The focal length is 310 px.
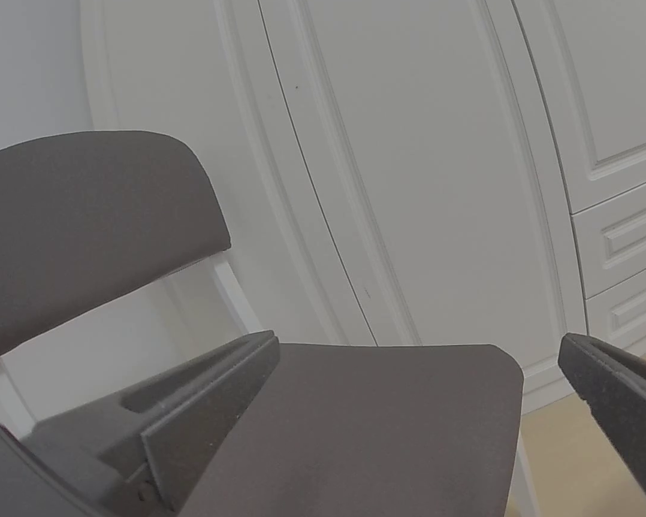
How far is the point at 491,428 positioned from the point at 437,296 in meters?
0.322

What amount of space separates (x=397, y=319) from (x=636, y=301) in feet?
1.670

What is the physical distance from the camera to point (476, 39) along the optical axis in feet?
1.151

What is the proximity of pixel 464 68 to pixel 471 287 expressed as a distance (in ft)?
1.191

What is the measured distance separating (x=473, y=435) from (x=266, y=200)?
0.426 meters

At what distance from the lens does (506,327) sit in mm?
510

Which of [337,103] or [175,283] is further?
[175,283]

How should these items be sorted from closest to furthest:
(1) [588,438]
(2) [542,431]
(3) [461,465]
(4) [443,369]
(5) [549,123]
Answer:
1. (3) [461,465]
2. (4) [443,369]
3. (5) [549,123]
4. (1) [588,438]
5. (2) [542,431]

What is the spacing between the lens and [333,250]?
1.693 feet

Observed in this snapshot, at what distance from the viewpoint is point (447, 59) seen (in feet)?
1.223

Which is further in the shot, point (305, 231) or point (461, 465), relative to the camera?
point (305, 231)

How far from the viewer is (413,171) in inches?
17.52

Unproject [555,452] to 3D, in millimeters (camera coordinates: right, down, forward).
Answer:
(418, 423, 476)

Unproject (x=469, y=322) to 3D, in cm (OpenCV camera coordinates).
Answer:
(25.1, 12.4, 51.9)

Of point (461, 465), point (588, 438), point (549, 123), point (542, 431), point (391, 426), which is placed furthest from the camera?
point (542, 431)

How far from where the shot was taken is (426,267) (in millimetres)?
496

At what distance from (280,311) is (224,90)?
38.2 centimetres

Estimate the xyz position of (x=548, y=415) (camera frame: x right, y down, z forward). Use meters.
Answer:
(0.461, 0.383, 0.556)

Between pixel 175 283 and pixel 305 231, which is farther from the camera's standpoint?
pixel 175 283

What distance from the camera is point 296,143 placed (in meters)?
0.467

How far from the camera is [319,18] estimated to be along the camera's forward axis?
0.392 m

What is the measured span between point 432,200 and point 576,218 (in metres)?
0.264

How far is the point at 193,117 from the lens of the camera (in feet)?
1.599
